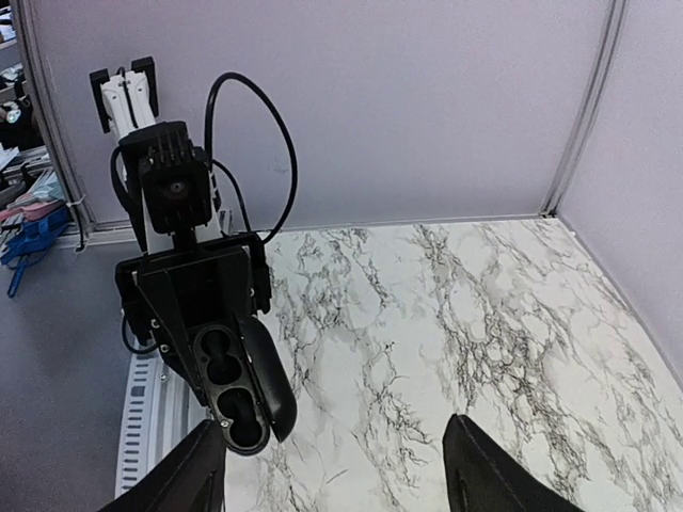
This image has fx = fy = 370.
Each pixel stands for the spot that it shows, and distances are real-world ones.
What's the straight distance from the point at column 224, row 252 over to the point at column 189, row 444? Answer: The 3D distance between the point at column 224, row 252 and the point at column 189, row 444 comes to 15.8 centimetres.
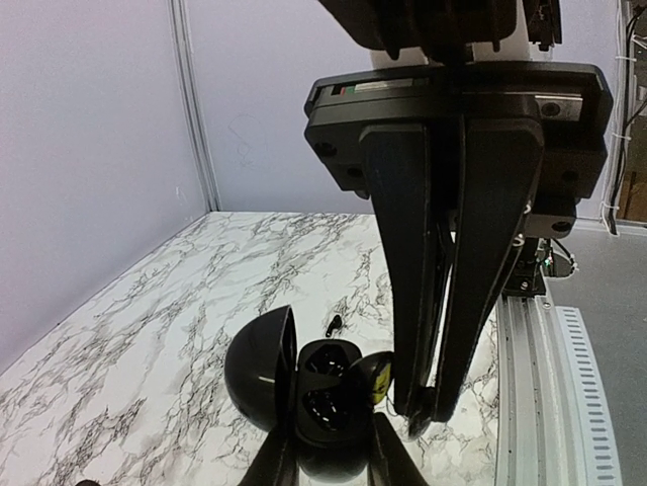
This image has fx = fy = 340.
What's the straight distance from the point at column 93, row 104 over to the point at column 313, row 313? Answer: The 3D distance between the point at column 93, row 104 and the point at column 313, row 313 comes to 62.0 centimetres.
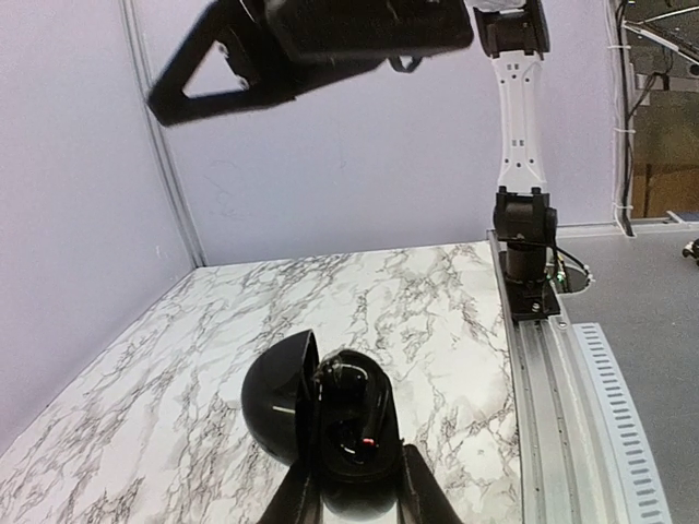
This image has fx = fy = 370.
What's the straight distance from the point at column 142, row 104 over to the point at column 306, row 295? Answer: The 3D distance between the point at column 142, row 104 and the point at column 306, row 295 comes to 64.2 centimetres.
